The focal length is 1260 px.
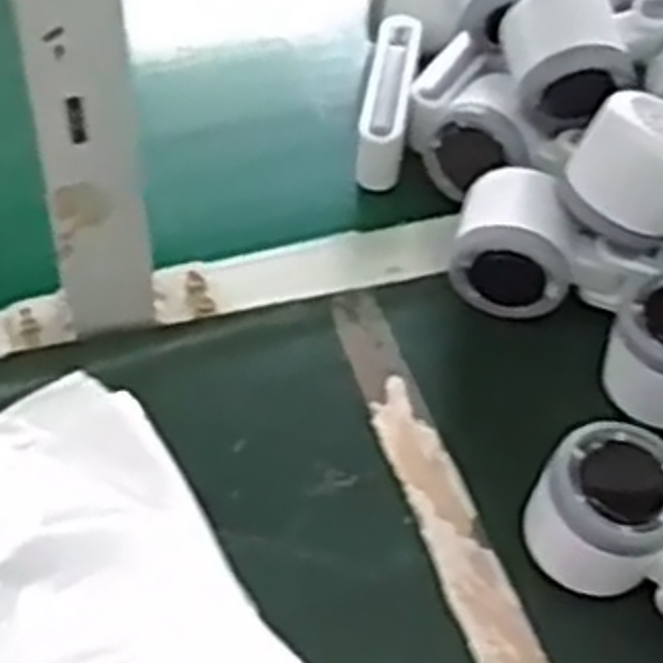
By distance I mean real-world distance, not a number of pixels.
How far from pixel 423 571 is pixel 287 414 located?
0.100m

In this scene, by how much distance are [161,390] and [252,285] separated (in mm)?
83

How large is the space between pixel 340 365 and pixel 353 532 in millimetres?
92

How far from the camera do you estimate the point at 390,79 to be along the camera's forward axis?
693 millimetres

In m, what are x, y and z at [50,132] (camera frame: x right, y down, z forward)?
(-0.112, -0.079, 0.502)

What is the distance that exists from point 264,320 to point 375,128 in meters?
0.130

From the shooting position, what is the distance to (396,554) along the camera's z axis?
0.539m

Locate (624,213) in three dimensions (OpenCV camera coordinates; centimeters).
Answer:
(13.8, -5.6, 59.5)

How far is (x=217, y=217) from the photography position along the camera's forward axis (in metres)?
0.689

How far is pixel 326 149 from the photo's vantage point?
27.36 inches

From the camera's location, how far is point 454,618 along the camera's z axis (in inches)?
20.78

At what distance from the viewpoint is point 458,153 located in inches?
26.20

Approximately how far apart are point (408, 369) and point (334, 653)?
161 millimetres

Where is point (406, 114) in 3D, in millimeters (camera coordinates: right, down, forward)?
(41, -117, 681)

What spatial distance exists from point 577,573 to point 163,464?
0.180 metres

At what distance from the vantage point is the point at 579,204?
60.5cm

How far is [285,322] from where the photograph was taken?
615 millimetres

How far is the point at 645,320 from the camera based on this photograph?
0.574 meters
